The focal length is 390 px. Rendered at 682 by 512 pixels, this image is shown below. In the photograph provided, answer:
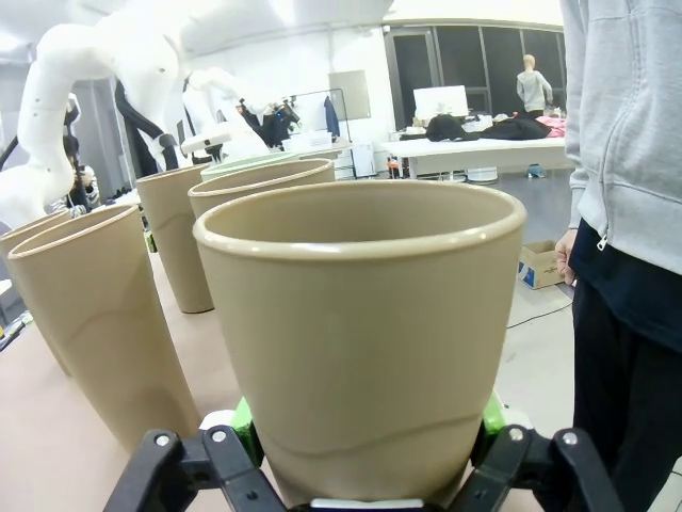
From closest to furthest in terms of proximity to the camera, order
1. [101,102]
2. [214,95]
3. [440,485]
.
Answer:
1. [440,485]
2. [214,95]
3. [101,102]

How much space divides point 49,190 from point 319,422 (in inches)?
36.69

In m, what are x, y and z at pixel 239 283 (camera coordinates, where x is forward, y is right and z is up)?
(0.069, -0.019, -0.002)

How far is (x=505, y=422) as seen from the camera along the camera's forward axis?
0.10 metres

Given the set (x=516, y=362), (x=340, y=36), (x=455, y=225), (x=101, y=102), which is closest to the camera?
(x=455, y=225)

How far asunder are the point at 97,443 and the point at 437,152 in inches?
62.44

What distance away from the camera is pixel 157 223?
38.2cm

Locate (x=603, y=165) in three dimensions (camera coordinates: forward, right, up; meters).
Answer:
(0.354, 0.300, 0.120)

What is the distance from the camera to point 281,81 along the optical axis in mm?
5650

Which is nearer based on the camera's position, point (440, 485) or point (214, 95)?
point (440, 485)

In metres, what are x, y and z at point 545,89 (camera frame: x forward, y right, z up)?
(4.756, 3.078, 2.739)

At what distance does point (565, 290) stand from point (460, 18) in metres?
5.45

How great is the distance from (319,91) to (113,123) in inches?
135.33

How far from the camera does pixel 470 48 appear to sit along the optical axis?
5.58 m

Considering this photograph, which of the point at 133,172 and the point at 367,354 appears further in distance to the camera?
the point at 133,172

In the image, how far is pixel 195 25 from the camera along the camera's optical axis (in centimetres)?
429.5

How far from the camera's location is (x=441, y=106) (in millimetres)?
5082

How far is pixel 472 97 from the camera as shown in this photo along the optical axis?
588.6 centimetres

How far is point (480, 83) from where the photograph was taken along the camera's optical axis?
19.021 feet

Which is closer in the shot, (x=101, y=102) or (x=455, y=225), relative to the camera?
(x=455, y=225)

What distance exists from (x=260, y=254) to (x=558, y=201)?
4.75m

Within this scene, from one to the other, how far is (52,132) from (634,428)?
122.0cm

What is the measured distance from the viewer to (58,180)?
2.387 feet
